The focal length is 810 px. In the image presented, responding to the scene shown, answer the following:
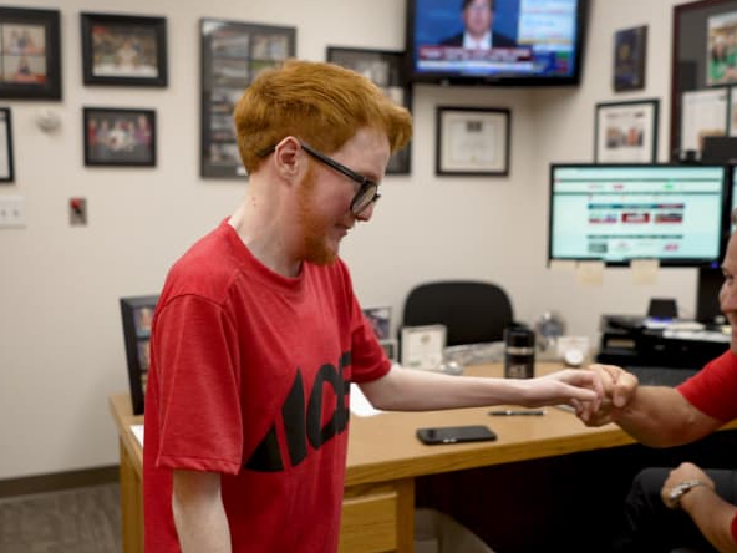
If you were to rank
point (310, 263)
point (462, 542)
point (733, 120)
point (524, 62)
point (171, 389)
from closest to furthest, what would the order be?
point (171, 389) < point (310, 263) < point (462, 542) < point (733, 120) < point (524, 62)

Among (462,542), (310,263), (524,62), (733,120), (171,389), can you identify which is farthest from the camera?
(524,62)

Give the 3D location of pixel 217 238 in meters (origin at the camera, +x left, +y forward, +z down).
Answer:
(0.21, 1.12, -0.05)

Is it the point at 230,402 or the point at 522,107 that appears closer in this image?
the point at 230,402

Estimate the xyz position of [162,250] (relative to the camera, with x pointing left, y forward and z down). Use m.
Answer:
(0.92, 3.63, -0.11)

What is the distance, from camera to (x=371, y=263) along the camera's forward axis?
4.05 metres

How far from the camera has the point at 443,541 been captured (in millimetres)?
2402

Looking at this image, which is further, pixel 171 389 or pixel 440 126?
pixel 440 126

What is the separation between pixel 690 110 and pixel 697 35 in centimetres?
30

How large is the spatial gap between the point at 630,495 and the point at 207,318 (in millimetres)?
1515

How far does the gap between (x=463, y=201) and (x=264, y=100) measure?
3181 mm

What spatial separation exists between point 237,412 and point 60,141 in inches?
106

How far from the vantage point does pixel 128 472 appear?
207cm

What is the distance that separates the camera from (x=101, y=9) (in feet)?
11.2

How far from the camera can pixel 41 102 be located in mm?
3345

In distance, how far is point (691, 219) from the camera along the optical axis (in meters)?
2.58

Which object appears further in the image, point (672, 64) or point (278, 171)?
point (672, 64)

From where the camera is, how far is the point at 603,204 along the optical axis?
260 centimetres

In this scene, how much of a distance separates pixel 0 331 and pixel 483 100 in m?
2.56

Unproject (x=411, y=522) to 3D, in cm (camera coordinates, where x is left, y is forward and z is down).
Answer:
(-10, 184, 56)

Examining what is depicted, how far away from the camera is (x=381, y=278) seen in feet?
13.4

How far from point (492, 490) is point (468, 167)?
199 cm

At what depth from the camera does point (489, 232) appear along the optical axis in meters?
4.32
